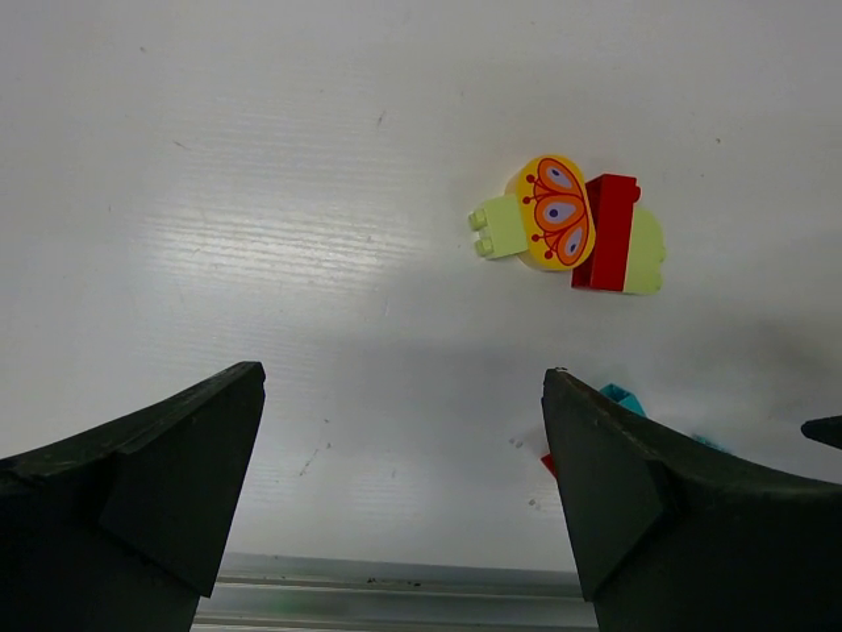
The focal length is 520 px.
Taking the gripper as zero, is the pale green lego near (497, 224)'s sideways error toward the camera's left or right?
right
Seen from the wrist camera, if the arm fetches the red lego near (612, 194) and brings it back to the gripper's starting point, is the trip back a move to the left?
yes
